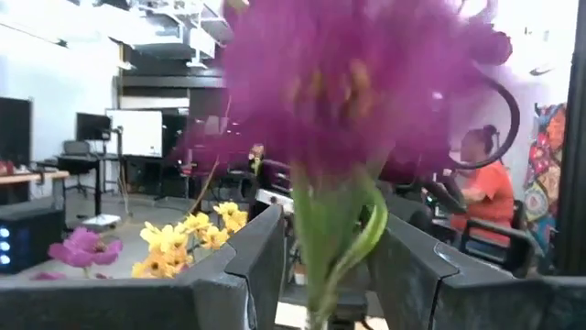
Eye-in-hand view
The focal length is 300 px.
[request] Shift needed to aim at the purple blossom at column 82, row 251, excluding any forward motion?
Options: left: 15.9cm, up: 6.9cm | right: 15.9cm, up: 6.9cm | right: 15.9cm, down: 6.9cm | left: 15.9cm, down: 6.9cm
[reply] left: 15.9cm, down: 6.9cm
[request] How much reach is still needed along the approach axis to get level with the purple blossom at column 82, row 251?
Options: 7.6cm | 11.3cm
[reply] 7.6cm
